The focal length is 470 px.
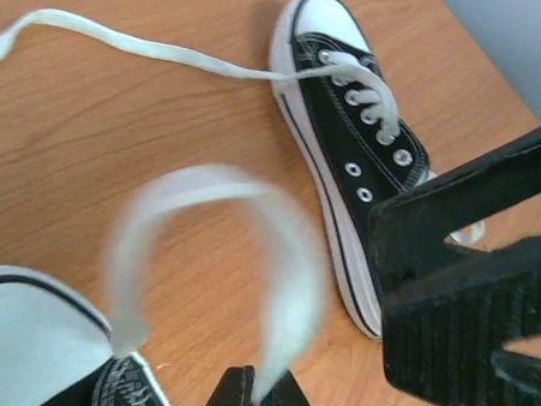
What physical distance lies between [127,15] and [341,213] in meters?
0.183

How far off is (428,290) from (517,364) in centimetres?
1.7

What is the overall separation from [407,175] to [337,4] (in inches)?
5.74

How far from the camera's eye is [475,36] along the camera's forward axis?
0.608 meters

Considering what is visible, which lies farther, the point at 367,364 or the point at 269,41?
the point at 269,41

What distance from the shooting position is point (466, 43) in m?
0.525

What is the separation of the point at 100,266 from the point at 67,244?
18mm

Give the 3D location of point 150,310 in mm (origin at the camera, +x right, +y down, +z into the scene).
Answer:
(-58, 52, 222)

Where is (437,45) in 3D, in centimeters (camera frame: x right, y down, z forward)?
(17.0, -16.0, 48.9)

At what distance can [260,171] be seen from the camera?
29.6 centimetres

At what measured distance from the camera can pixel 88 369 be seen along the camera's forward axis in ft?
0.518

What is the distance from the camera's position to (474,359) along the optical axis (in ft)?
0.206

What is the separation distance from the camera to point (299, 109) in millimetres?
310

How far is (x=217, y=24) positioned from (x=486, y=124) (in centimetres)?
28.5

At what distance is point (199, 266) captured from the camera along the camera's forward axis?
0.246 metres

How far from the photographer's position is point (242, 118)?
0.309m

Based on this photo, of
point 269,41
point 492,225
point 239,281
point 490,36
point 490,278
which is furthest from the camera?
point 490,36

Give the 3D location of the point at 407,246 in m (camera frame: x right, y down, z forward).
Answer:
(0.029, 0.009, 0.101)

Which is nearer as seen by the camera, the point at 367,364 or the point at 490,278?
the point at 490,278

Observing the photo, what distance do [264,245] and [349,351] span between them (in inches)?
3.10

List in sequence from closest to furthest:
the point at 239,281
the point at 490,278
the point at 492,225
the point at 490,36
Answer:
the point at 490,278 → the point at 239,281 → the point at 492,225 → the point at 490,36

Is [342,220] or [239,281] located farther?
[342,220]

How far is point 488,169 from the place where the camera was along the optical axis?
9.7 centimetres
